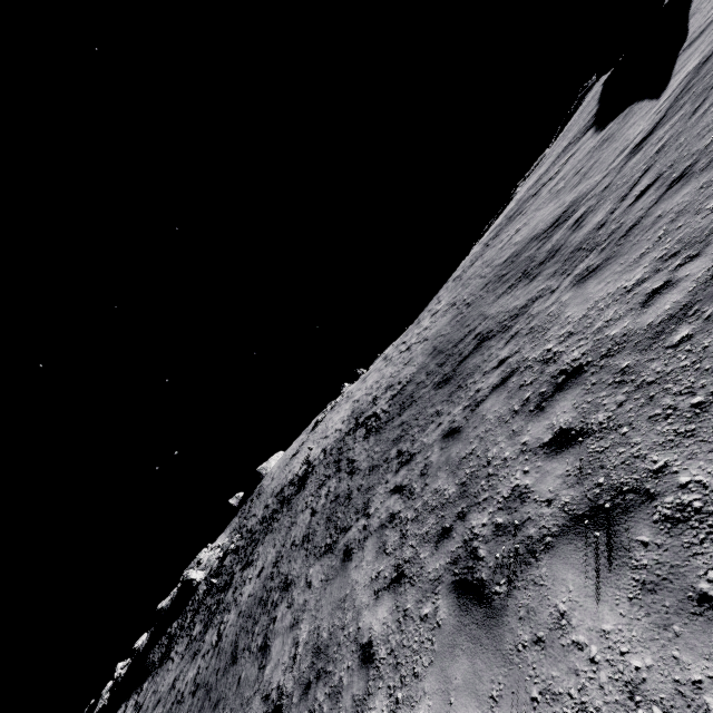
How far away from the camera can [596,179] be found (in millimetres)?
11492

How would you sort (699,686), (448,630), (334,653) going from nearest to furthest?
(699,686) → (448,630) → (334,653)

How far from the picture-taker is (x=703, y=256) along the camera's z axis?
12.1 feet

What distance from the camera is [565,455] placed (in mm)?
3764

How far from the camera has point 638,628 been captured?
6.95ft

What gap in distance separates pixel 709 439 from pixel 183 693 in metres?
21.4

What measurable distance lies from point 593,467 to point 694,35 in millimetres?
16317

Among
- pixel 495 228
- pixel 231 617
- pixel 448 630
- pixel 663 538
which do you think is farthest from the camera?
pixel 495 228

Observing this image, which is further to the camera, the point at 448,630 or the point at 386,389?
the point at 386,389

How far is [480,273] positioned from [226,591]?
2622 centimetres

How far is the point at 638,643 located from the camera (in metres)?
2.07

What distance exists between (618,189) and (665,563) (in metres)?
9.06

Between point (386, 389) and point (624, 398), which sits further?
point (386, 389)

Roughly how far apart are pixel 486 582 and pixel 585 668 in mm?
1488

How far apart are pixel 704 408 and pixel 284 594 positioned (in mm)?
12663

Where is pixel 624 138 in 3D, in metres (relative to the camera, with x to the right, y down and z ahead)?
(8.64, -7.02, 11.49)

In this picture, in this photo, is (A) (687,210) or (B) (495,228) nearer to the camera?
(A) (687,210)

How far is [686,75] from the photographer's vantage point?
930cm

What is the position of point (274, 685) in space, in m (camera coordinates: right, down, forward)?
(-1.78, 7.17, 7.77)

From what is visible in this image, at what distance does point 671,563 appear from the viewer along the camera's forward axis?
7.13 feet

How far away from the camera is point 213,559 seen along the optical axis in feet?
125

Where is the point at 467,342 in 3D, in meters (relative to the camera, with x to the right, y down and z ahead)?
(3.86, -0.49, 12.42)

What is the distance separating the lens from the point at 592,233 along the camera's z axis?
822 cm
